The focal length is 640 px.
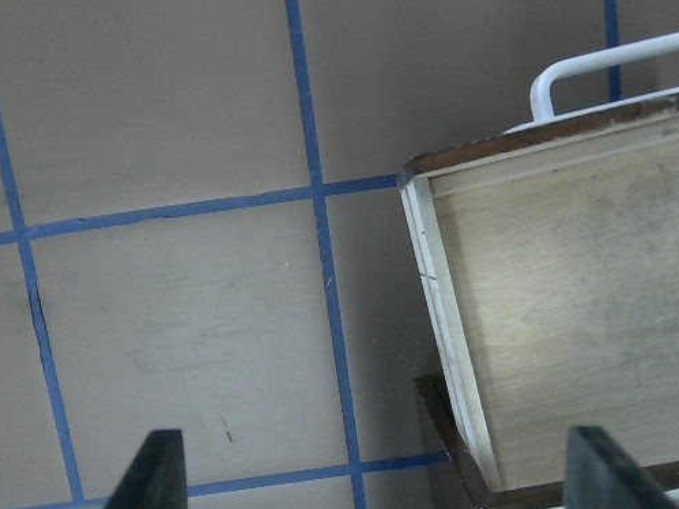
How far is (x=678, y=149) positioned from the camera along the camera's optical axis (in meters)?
0.40

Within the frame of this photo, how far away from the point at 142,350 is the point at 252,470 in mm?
138

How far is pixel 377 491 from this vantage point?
0.54m

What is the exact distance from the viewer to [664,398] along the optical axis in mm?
400

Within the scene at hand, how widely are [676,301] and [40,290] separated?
1.534ft

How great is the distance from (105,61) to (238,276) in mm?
194

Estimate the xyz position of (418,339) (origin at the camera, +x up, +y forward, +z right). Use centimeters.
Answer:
(-7.0, 52.4, 6.5)

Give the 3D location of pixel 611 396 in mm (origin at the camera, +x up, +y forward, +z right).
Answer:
(-90, 400, 171)

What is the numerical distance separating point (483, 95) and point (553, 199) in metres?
0.14

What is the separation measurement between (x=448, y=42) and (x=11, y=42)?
0.34 metres

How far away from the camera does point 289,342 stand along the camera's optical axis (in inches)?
20.54

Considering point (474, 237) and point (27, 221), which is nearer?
point (474, 237)

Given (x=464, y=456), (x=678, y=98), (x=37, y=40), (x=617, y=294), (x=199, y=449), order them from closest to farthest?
1. (x=678, y=98)
2. (x=464, y=456)
3. (x=617, y=294)
4. (x=37, y=40)
5. (x=199, y=449)

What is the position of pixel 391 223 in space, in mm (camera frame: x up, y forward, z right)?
(24, 512, 41)

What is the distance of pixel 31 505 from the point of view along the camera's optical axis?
0.53m

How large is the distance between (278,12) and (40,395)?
36.5 centimetres

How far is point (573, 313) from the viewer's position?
1.313ft

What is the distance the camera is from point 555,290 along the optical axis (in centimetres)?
40.1

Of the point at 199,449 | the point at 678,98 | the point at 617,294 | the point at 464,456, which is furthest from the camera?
the point at 199,449

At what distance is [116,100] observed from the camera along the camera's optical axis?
1.625 ft

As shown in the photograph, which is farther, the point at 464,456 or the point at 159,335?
the point at 159,335

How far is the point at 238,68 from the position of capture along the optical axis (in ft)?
1.62

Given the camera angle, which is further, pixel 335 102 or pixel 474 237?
pixel 335 102
